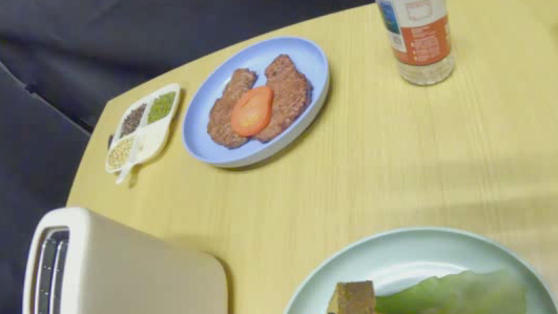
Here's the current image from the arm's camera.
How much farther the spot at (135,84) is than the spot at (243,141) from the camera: 0.423 m.
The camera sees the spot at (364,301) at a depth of 0.123 m.
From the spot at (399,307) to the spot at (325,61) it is 0.295 m.
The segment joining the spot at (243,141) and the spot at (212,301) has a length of 0.200 m.
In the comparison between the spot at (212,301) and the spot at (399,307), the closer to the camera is the spot at (399,307).
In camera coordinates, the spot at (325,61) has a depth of 0.366 m.
